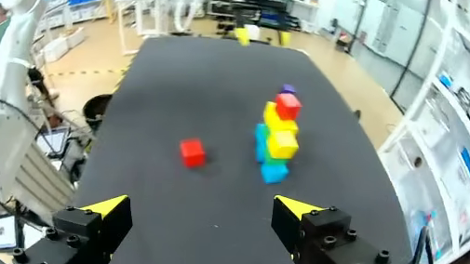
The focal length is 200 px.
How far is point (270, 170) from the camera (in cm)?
30.0
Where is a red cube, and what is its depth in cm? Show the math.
Position in the image: (191, 148)
Endpoints: (190, 139), (195, 166)
Apparent span = √((195 − 190)² + (166 − 139)²) = 27 px
Physical span ≈ 4.4 cm
Depth = focal length × physical span ÷ apparent span = 200 × 4.4 ÷ 27 = 32.6 cm
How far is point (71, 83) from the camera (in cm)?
172.6
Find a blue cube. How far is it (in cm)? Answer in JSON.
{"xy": [274, 173], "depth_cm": 29.6}
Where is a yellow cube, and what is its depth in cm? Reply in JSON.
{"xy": [282, 145], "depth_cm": 25.8}
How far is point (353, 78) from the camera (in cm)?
245.8
